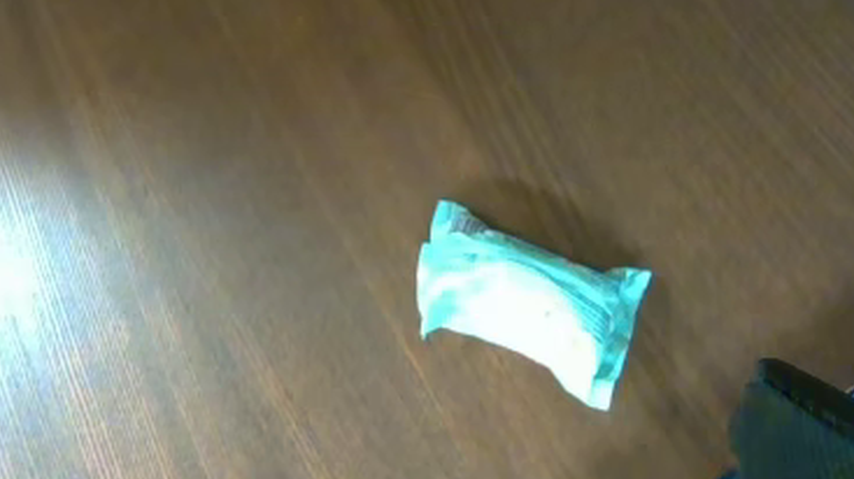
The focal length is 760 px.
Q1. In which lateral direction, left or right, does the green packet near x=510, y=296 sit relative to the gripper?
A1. right

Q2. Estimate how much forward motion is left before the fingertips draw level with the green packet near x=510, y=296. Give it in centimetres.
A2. ~24.3 centimetres

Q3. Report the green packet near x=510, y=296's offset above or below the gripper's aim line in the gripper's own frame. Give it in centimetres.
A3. 17.1 centimetres down

